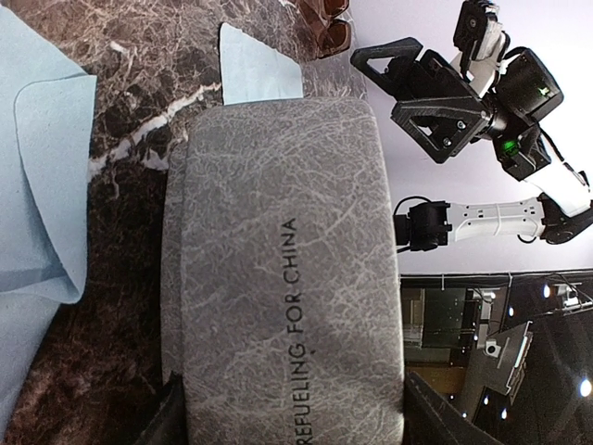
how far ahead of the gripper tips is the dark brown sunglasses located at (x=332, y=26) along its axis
36.2 centimetres more.
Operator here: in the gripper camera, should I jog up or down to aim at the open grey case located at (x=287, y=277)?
That's a move up.
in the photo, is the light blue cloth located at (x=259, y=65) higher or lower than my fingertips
In the photo, the light blue cloth located at (x=259, y=65) appears higher than the fingertips.
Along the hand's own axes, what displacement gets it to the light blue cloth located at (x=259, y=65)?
In the end effector's own frame, reaching the light blue cloth located at (x=259, y=65) takes a move of 2.5 centimetres to the left, 10.7 centimetres up and 18.7 centimetres forward.
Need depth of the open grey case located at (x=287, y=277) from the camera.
Maybe 8.9 centimetres.
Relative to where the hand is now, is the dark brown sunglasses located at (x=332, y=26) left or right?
Should be right.
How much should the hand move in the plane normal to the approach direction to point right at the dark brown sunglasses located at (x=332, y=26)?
Move 5.1 centimetres to the right and 17.5 centimetres up.
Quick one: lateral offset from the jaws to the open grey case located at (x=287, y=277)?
0.3 centimetres to the left, approximately.
